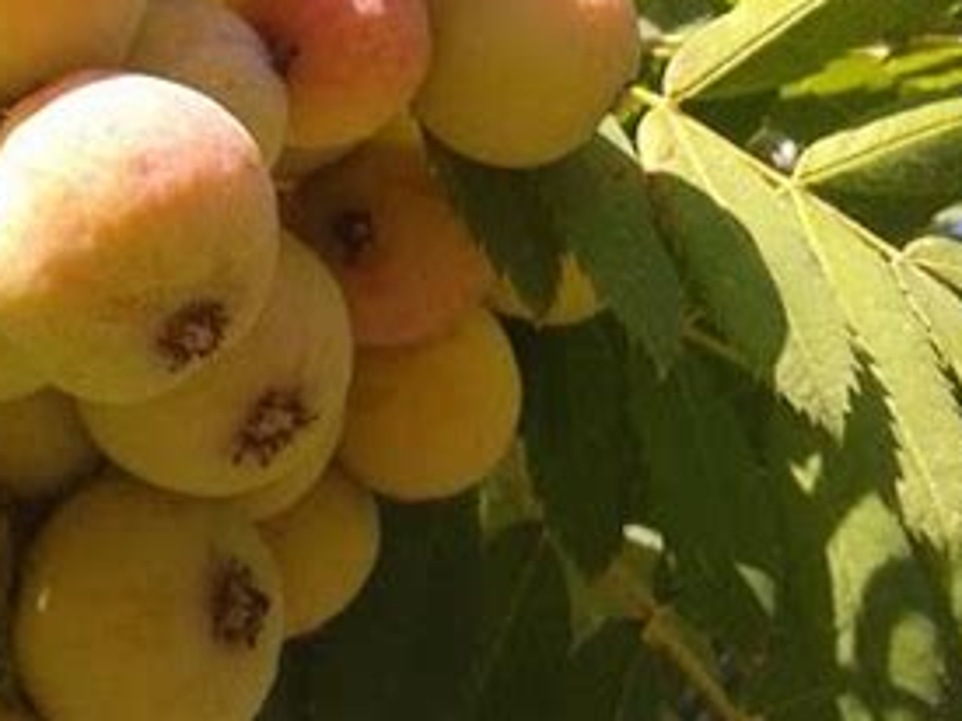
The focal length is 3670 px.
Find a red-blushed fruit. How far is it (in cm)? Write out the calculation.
Location: (127, 236)
Endpoints: (106, 400), (145, 78)
Size in the image = √((145 - 106)² + (400 - 78)²) = 324 px
Real size ≈ 2.6 cm
Distance = focal length × real size / size in the image = 3670 × 2.6 / 324 = 29.5 cm
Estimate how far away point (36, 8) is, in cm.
31.2
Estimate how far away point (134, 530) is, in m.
0.330
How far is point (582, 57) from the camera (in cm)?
33.6
